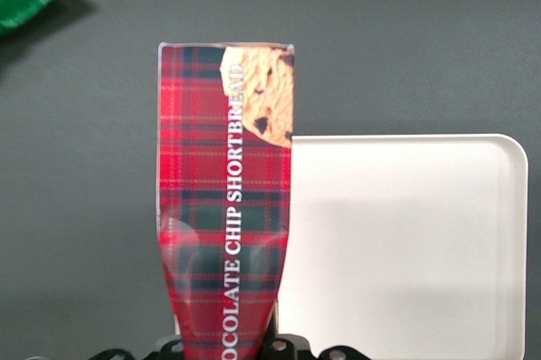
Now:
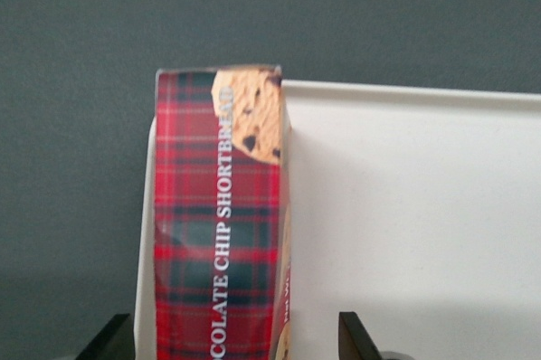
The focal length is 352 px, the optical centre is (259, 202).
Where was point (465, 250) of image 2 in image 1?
[326, 211]
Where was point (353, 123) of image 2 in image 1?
hidden
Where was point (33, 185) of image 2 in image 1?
[117, 199]
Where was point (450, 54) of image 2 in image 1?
[313, 118]
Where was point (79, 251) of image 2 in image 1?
[143, 228]
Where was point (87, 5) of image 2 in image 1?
[134, 107]
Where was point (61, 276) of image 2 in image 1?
[135, 241]
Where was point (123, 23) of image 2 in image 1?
[153, 115]
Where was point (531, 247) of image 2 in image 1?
[357, 207]
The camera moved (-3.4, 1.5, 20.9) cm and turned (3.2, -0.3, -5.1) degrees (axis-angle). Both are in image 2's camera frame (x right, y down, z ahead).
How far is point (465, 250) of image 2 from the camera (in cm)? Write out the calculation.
Match in image 1: (326, 211)
Lens distortion: small
Corrected for the turn = (326, 211) rotated by (-3.2, 0.3, 5.1) degrees = (326, 237)
Shift in x = 326 - 465 = -139 px
Pixels from centre = 326 - 259 = 67 px
Depth = (focal length * move right - pixels from centre * move ahead) / shift = (352 * (-3.4) - 67 * 20.9) / (-139) = (-1196.8 - 1400.3) / (-139) = -2597.1 / (-139) = 18.7 cm
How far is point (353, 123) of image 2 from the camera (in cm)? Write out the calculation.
Match in image 1: hidden, so can't triangulate
Depth by eye ~ 19.0 cm
